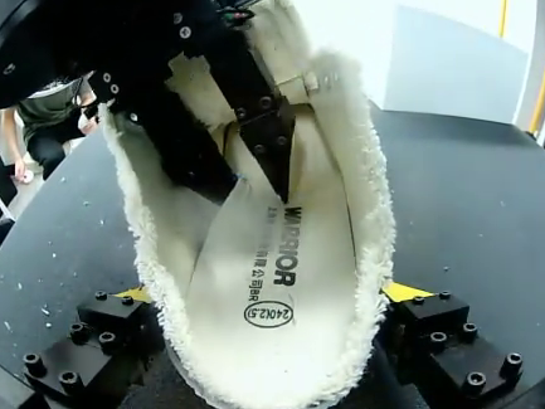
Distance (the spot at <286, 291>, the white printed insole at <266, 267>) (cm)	1.5
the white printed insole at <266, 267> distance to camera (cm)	11.0
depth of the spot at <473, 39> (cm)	22.6
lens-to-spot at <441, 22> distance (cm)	21.8
